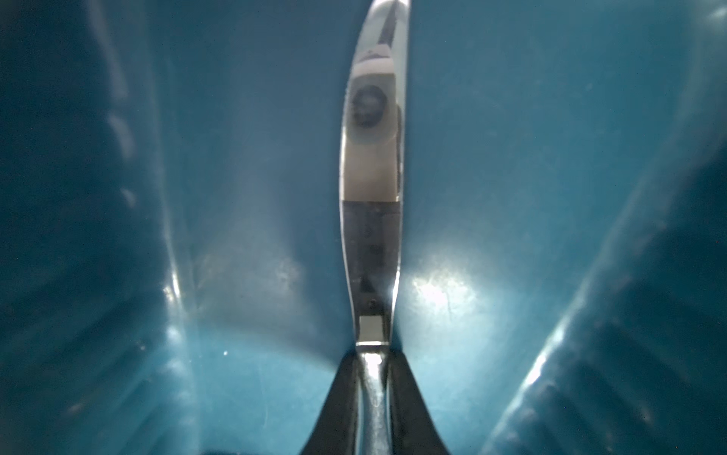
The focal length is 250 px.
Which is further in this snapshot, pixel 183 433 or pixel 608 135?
pixel 183 433

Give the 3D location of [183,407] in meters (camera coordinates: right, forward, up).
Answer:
(-0.075, 0.103, -0.070)

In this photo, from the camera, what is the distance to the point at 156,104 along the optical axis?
0.196ft

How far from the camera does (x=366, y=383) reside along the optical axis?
8.8 centimetres

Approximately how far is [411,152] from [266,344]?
0.262 feet

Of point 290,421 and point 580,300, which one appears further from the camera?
point 290,421

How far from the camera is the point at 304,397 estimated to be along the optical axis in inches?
4.11

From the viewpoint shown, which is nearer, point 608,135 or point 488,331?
point 608,135

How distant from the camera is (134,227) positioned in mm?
70

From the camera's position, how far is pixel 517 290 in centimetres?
8.4

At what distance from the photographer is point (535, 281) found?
0.083 m

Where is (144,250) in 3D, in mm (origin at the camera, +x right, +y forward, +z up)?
(-65, 75, -7)

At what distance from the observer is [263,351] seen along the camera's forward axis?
0.093 metres

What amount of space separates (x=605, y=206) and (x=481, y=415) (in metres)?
0.092

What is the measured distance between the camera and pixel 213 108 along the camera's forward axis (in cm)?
6.0

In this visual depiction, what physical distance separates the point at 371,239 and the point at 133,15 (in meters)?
0.069

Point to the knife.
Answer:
(371,220)
